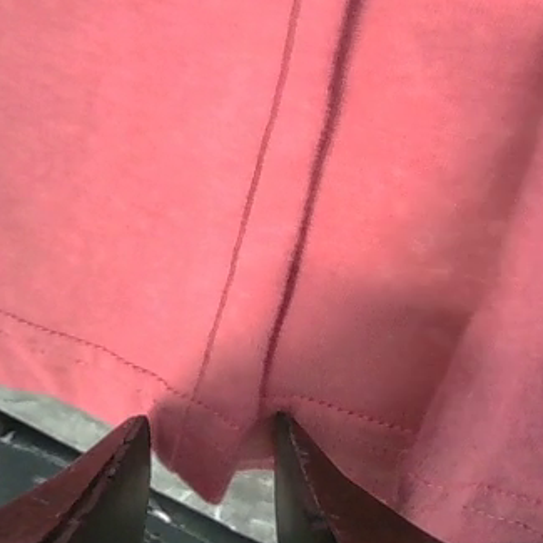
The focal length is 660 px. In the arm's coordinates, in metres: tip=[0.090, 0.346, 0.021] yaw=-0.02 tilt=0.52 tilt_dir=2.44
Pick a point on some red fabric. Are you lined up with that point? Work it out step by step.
Red fabric: at (423, 206)
Where the gripper would land: (210, 435)
Error right in the picture ≈ 0.039 m
Error up in the picture ≈ 0.057 m
Picture right, in the arm's axes = (cos(yaw), sin(yaw)) = (cos(-0.02), sin(-0.02)) = (1.000, -0.020)
Picture up, in the arm's axes = (-sin(yaw), cos(yaw)) = (0.020, 1.000)
Move = error right · picture right + error up · picture up = 0.039 · (1.000, -0.020) + 0.057 · (0.020, 1.000) = (0.040, 0.056) m
Target = tip + move = (0.090, 0.346) + (0.040, 0.056) = (0.130, 0.402) m
Length of the move = √(0.040² + 0.056²) = 0.069 m
Lined up (within 0.02 m)? 0.069 ≥ 0.02, so no
